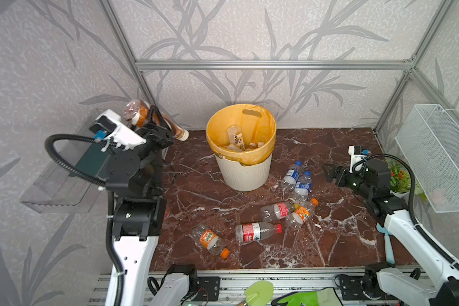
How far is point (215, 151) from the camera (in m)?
0.781
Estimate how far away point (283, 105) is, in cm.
115.7
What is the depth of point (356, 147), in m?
0.722
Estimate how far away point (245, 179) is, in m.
0.905
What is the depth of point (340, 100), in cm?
113.6
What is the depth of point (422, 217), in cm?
94.3
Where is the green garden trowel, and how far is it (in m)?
(257, 294), 0.732 m
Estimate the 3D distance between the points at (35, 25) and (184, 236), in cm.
76.8
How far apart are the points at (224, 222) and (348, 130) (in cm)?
82.0
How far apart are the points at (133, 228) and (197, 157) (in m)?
0.714
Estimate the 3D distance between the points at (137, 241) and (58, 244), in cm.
42.5
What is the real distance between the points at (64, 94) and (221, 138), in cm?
52.3
